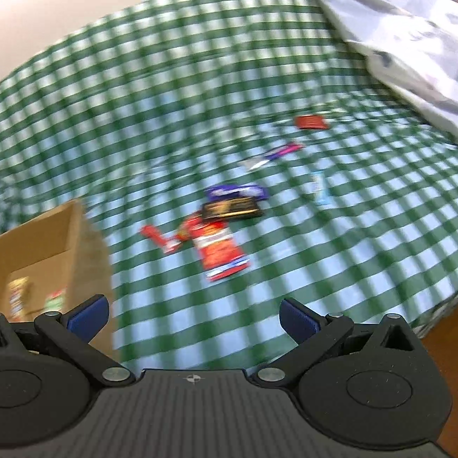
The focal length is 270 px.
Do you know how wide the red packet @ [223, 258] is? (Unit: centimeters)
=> Looks like 6.1 centimeters.
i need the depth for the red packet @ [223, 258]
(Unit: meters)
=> Estimated at 0.404 meters.
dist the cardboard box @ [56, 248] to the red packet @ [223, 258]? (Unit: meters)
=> approx 0.337 meters
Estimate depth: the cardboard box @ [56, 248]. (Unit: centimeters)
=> Approximately 48.9 centimeters.
